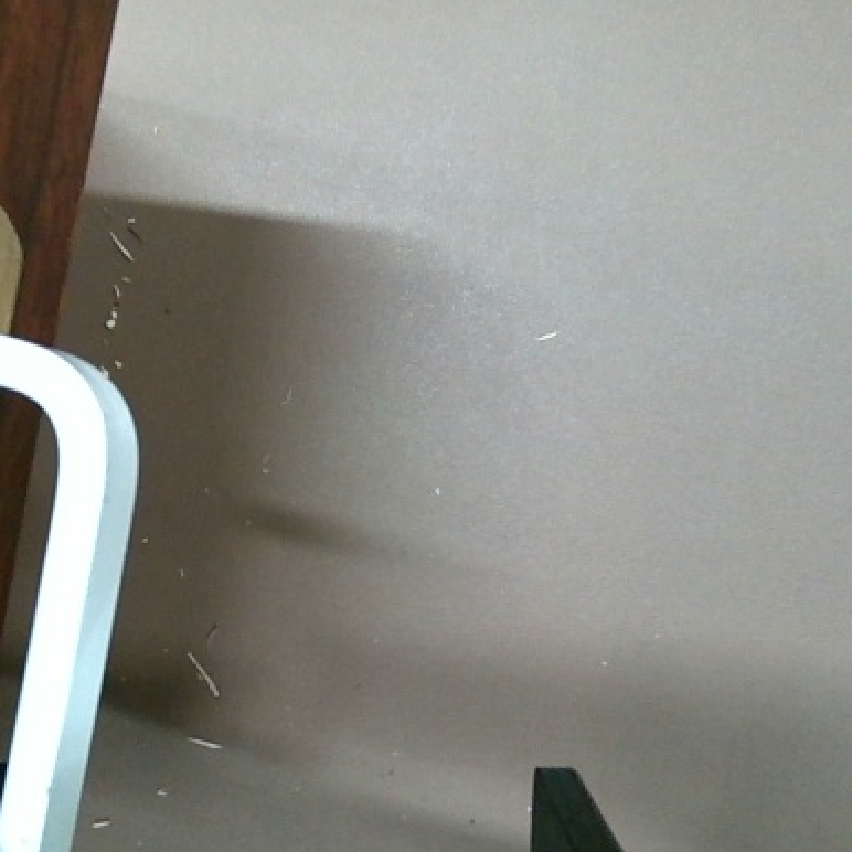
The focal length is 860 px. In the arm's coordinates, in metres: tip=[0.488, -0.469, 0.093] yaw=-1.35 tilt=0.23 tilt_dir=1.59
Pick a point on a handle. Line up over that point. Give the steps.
Handle: at (67, 597)
Going straight down, the gripper lands at: (380, 658)
Gap right in the image ≈ -0.018 m
Gap up in the image ≈ 0.047 m
Image right, in the arm's axes = (cos(yaw), sin(yaw)) = (cos(-1.35), sin(-1.35)) = (0.219, -0.976)
Image up, in the arm's axes = (-sin(yaw), cos(yaw)) = (0.976, 0.219)
Move = gap right × image right + gap up × image up = -0.018 × (0.219, -0.976) + 0.047 × (0.976, 0.219) = (0.042, 0.028) m
Goal = tip + move = (0.488, -0.469) + (0.042, 0.028) = (0.530, -0.441) m
Length of the move = √(0.042² + 0.028²) = 0.050 m
Lined up before moving (within 0.02 m)? 0.050 ≥ 0.02, so no
